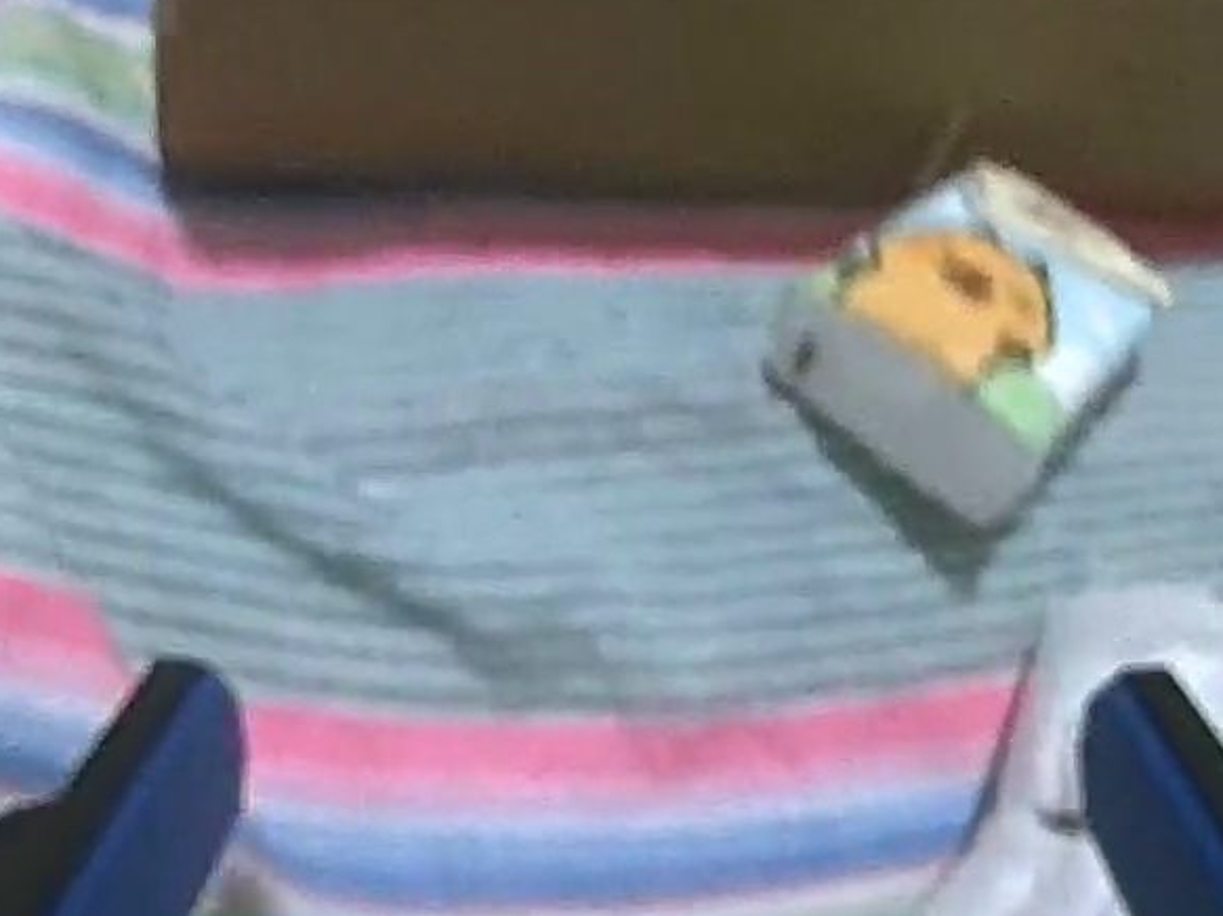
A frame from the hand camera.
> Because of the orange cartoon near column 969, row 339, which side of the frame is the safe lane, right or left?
Left
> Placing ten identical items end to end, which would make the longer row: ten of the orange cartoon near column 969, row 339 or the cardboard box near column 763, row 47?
The cardboard box
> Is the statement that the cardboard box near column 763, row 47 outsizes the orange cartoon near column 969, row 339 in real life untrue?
No
